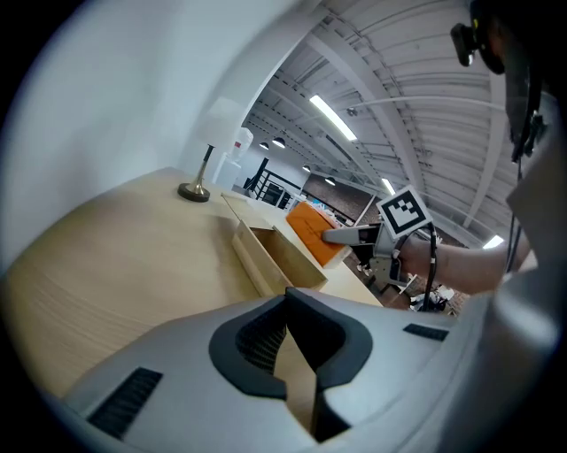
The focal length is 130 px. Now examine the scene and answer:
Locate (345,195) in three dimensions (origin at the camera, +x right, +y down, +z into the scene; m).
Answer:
(2.145, -1.069, 4.410)

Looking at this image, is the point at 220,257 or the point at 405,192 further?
the point at 220,257

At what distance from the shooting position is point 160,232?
24.1cm

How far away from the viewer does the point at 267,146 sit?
440.6 cm

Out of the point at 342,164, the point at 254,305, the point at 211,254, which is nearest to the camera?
the point at 254,305

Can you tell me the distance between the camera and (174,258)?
0.214 metres

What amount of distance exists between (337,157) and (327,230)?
15.664 ft

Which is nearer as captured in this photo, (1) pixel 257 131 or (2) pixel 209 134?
(2) pixel 209 134

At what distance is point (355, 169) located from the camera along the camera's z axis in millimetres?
3921

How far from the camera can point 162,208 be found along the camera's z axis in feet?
1.004

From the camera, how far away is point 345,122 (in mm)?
1766

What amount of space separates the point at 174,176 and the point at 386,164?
4032mm

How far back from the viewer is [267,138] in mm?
4423

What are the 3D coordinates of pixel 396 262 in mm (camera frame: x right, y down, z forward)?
(191, 63, 184)

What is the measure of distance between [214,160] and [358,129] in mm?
2936

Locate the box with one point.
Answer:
(275, 257)

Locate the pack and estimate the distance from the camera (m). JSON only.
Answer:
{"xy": [313, 231], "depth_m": 0.291}

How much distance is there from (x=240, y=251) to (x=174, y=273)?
0.503ft

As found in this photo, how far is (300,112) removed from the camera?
2.876 meters
